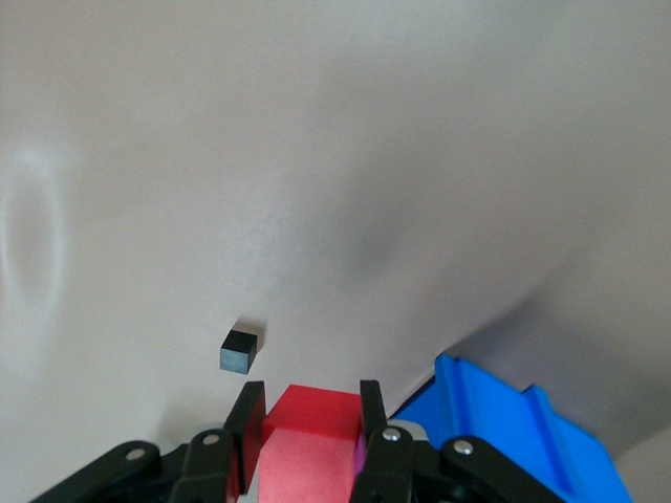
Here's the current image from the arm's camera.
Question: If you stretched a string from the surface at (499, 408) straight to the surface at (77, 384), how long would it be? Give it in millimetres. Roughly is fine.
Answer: 592 millimetres.

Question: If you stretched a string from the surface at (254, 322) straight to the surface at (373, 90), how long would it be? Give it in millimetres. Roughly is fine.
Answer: 301 millimetres.

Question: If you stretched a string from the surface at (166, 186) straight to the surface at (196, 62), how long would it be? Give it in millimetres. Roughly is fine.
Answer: 130 millimetres.

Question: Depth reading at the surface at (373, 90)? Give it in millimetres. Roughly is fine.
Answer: 353 millimetres.

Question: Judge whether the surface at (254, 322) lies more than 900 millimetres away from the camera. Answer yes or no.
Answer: No.

